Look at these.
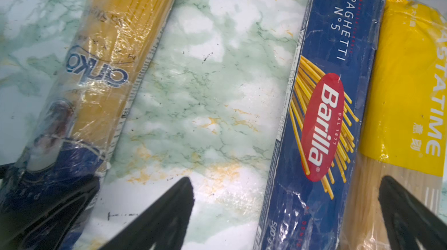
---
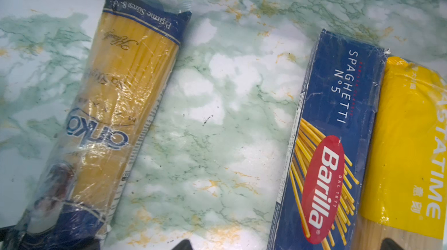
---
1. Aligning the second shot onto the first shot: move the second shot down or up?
up
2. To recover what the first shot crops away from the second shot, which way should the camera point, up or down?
up
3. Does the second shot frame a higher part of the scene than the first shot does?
yes
